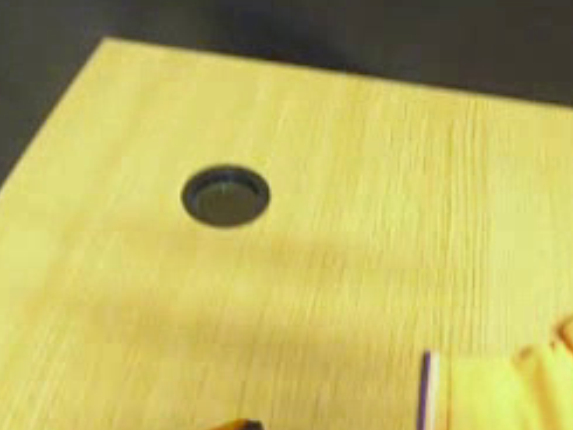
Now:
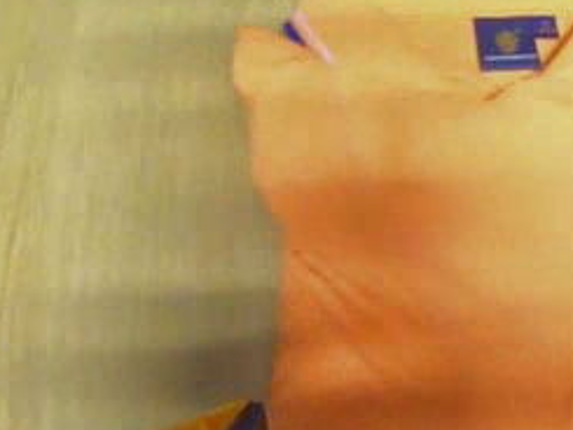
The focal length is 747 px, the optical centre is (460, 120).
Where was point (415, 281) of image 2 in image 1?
out of view
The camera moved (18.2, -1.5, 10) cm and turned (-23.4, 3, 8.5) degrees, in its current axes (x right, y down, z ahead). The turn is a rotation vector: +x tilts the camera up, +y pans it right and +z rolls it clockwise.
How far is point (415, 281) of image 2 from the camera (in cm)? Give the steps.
Same point in image 1: out of view, so can't triangulate
Depth ≈ 28.9 cm
